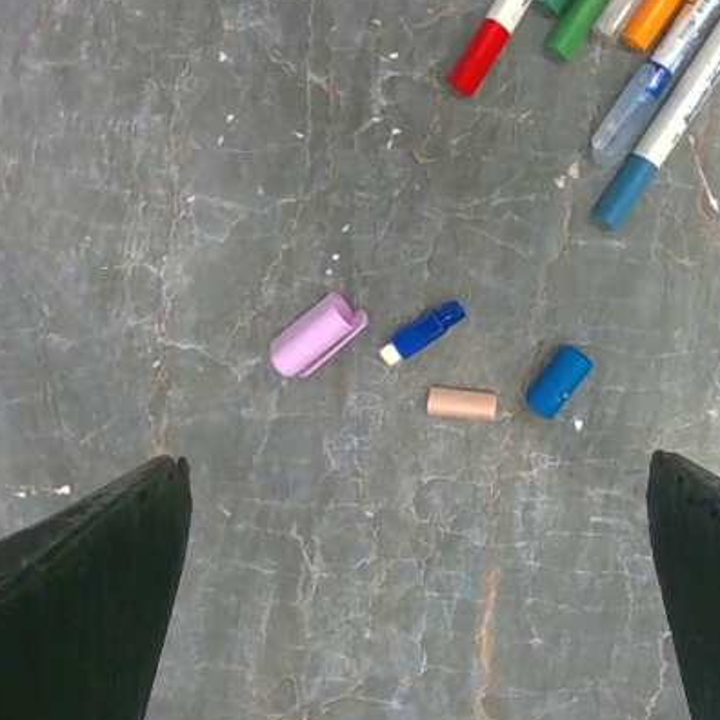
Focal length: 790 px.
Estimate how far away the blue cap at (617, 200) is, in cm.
31.2
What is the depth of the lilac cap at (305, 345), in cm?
34.7
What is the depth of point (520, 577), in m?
0.37
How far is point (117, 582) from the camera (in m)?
0.11
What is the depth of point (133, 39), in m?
0.35
